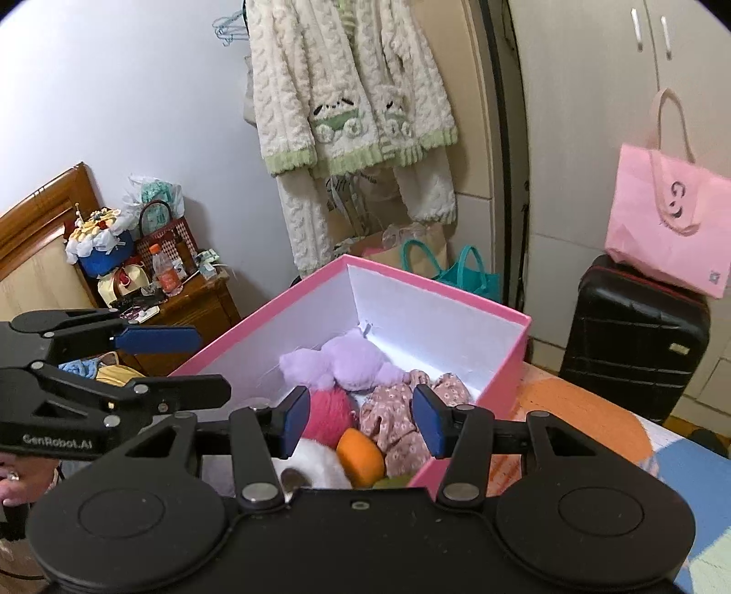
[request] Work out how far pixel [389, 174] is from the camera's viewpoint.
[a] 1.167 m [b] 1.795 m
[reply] a
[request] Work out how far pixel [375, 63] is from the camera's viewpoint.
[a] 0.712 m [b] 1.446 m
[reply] a
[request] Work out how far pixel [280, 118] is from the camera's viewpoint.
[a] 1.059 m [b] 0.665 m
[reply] b
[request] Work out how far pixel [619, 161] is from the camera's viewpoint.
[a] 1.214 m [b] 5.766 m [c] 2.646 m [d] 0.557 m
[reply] d
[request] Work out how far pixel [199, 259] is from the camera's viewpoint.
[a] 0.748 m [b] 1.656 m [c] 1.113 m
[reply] c
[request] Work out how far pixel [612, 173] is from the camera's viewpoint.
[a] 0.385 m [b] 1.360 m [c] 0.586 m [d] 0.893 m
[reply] c
